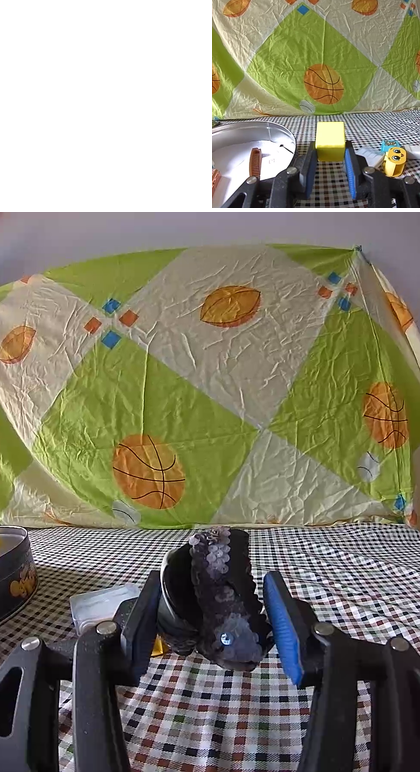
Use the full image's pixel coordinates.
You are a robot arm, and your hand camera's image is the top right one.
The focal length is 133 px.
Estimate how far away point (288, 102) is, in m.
0.513
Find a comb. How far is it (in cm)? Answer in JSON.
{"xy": [255, 163], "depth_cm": 20.7}
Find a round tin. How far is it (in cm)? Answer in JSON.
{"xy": [282, 134], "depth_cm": 27.6}
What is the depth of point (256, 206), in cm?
5.0
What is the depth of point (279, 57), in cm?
43.6
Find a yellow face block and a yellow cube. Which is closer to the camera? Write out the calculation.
Yellow face block: at (394, 162), depth ~ 20.3 cm
Yellow cube: at (330, 141), depth ~ 10.8 cm
Depths: 10.8 < 20.3
Closer: yellow cube
